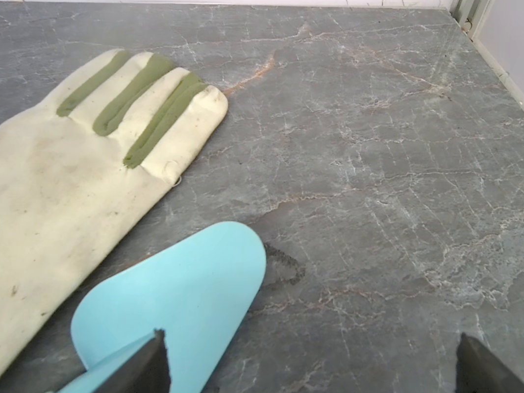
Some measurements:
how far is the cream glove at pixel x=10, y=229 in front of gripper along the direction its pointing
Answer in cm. 8.2 cm
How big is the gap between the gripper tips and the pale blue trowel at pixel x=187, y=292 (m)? 0.081 m
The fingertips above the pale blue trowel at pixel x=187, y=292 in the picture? No
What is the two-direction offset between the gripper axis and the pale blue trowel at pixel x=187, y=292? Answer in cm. Left: 5.6 cm, down: 2.9 cm
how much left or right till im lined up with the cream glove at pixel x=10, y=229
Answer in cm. Left: 15.8 cm
